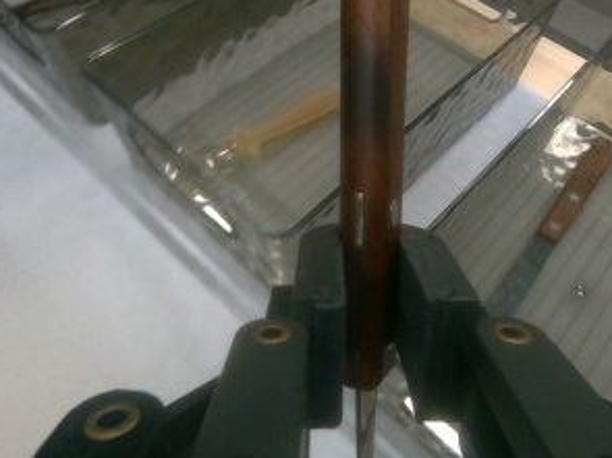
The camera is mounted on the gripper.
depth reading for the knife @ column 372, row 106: 8.4 cm
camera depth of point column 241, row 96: 33.1 cm
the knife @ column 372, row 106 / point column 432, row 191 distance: 21.9 cm
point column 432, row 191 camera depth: 29.1 cm
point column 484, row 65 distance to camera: 24.4 cm
